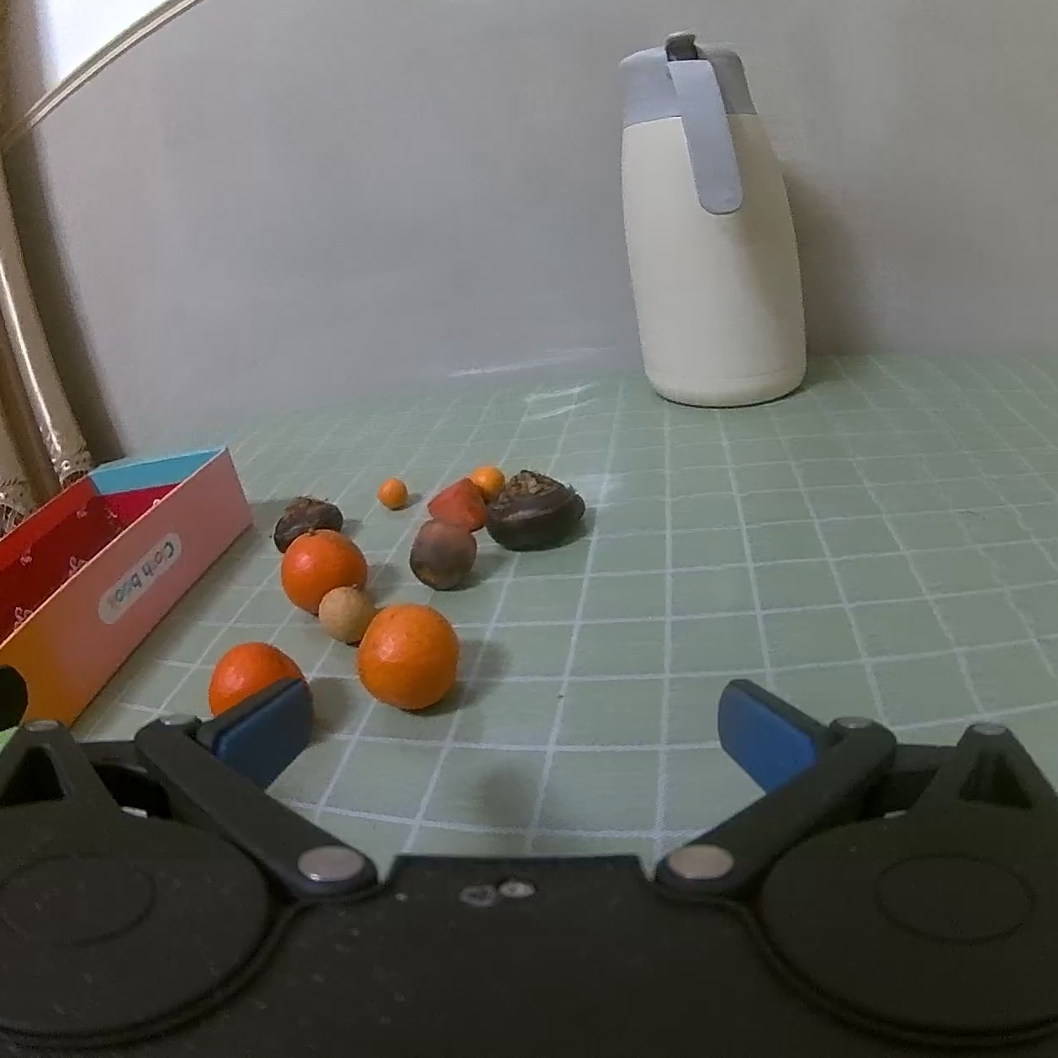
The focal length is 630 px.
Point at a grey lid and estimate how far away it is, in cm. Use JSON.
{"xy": [648, 84], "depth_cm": 33.1}
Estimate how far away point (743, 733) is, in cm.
11.7
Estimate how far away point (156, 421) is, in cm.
71.9
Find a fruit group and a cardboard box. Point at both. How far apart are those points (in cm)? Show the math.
Fruit group: pixel (409, 649), depth ≈ 20.7 cm
Cardboard box: pixel (72, 589), depth ≈ 25.1 cm
Offset in the image plane ≈ 18.4 cm
Depth offset = 25.1 − 20.7 = 4.4 cm
Straight-line distance = √(offset in the image plane² + depth offset²) = √(18.4² + 4.4²) = 18.9 cm
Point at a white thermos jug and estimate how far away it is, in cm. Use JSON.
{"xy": [712, 258], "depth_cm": 36.6}
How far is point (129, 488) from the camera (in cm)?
41.8
